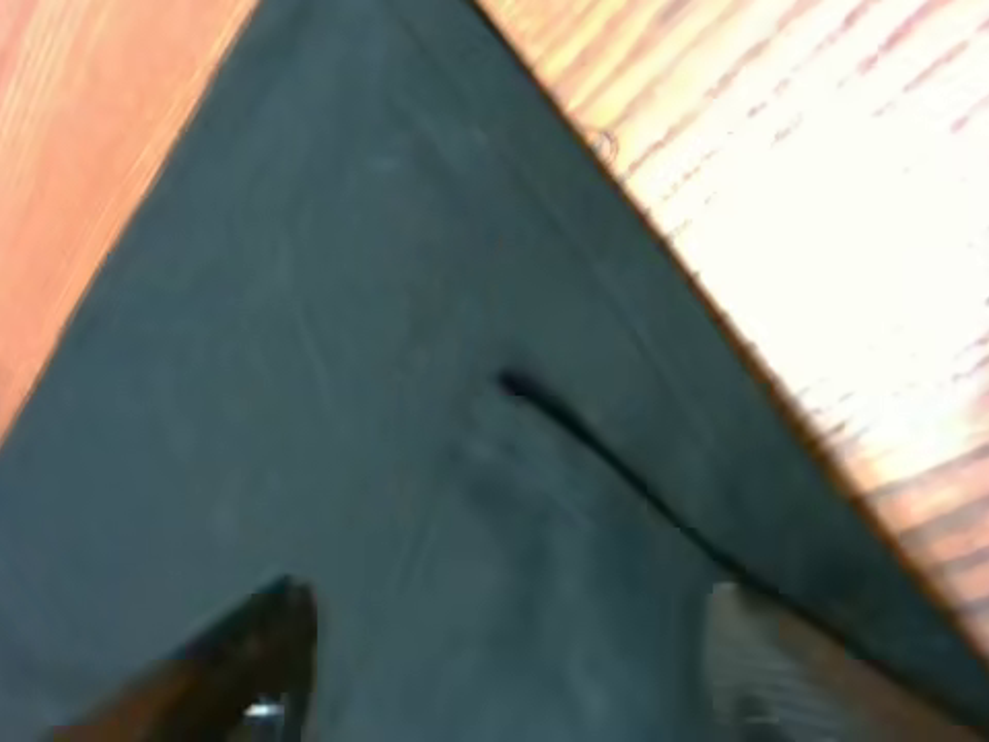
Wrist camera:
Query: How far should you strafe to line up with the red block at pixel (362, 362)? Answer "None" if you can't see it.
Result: None
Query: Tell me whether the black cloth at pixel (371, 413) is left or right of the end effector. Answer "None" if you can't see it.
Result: For the black cloth at pixel (371, 413), it's left.
